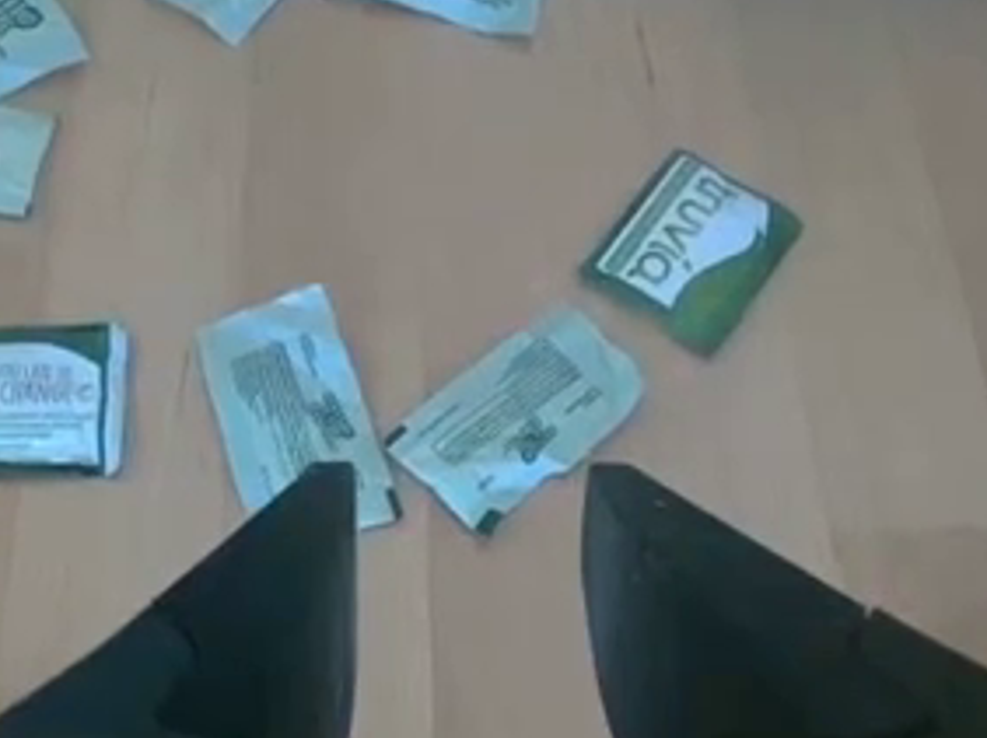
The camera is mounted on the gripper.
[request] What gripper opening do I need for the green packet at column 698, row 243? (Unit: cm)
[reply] 4.0
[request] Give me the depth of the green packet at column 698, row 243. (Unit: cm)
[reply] 29.7
